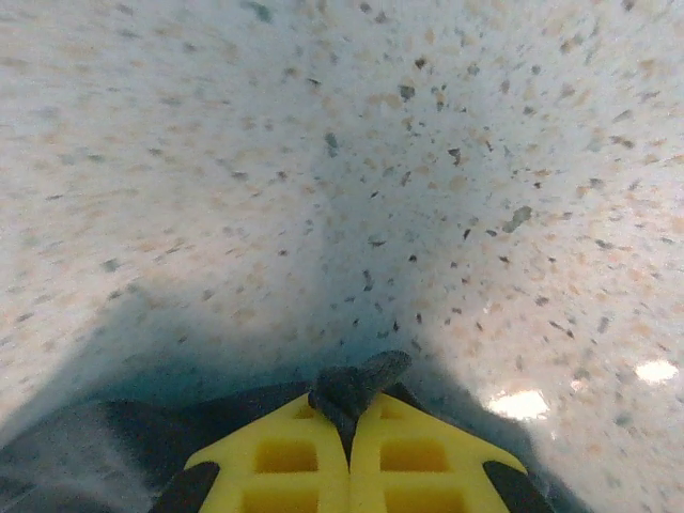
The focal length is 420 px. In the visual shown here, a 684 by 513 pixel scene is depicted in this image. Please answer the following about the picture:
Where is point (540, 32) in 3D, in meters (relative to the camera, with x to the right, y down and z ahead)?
(0.040, -0.047, 0.085)

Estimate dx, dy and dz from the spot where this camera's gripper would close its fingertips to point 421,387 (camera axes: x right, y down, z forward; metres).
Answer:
(0.020, 0.000, 0.020)

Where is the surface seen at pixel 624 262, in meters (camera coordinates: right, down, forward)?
(0.065, 0.000, 0.096)

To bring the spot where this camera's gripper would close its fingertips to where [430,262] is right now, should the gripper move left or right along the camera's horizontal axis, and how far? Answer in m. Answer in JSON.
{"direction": "right", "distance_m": 0.020}

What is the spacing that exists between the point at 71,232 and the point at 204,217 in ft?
0.135

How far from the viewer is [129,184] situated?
0.358 ft

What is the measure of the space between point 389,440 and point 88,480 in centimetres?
11.2

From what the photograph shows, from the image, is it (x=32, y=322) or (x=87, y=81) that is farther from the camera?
(x=32, y=322)

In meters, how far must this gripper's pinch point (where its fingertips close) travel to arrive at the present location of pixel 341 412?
0.015

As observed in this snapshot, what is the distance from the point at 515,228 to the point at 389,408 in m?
0.051

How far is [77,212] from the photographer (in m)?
0.114

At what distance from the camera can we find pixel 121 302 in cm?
12.1

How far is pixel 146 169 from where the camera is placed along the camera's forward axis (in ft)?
0.352

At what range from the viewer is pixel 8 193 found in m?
0.116

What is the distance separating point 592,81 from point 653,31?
0.52 inches

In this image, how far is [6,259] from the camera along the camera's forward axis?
122 millimetres

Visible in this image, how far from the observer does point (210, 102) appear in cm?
10.0

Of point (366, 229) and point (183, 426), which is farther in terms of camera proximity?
point (183, 426)

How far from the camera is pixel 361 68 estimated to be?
0.303 ft

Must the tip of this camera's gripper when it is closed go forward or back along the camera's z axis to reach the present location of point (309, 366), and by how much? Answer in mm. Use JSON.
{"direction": "forward", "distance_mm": 24}

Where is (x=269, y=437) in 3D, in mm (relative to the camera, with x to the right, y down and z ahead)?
(-13, 30, 71)

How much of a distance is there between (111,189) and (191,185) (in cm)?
2.3

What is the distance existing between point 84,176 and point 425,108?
90mm

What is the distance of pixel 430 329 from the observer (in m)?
0.108

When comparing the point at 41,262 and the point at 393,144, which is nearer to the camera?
the point at 393,144
